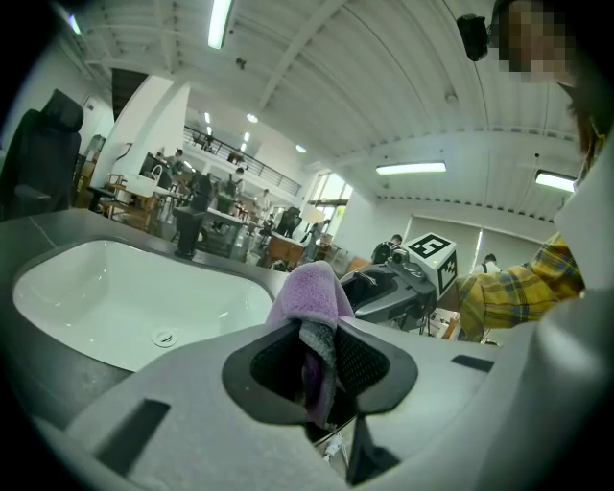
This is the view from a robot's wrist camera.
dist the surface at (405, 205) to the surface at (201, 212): 4421 mm
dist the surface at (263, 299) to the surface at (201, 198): 294 mm
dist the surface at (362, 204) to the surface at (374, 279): 4729 mm
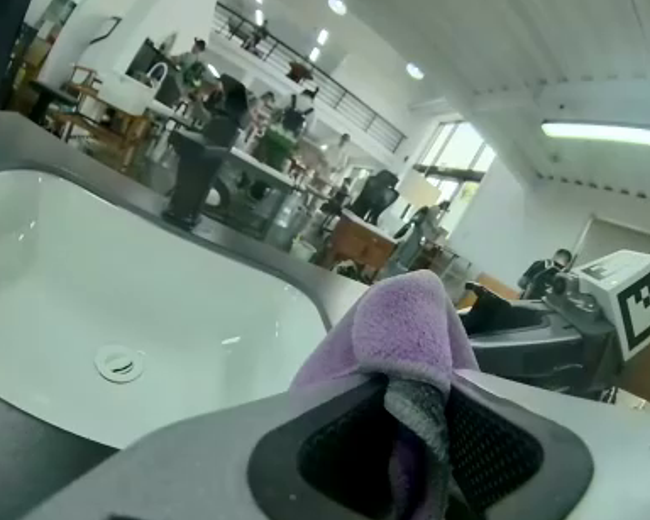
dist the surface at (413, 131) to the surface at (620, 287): 6407 mm
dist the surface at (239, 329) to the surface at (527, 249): 4234 mm
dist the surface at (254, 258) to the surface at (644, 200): 4318 mm
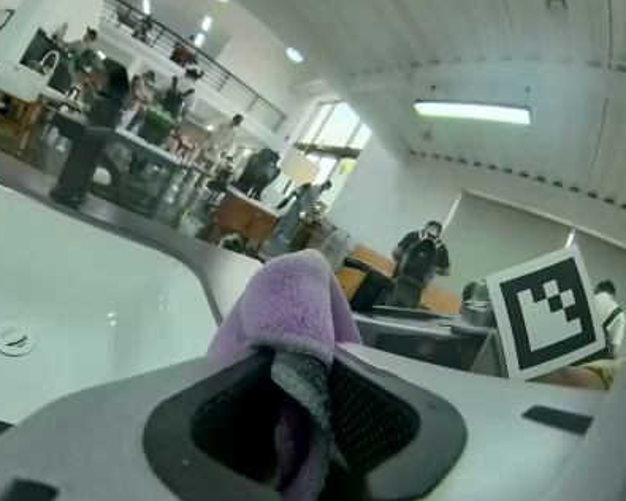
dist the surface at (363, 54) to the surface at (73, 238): 3238 mm
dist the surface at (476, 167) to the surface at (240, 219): 3658 mm
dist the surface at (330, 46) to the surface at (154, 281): 3384 mm
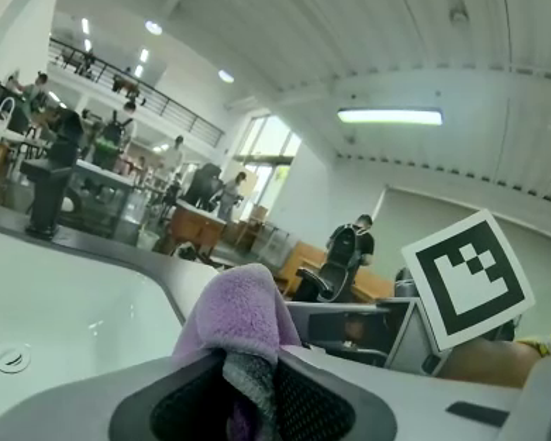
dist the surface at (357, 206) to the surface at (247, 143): 3507 mm
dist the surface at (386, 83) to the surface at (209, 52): 2153 mm
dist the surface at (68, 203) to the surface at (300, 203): 3998 mm
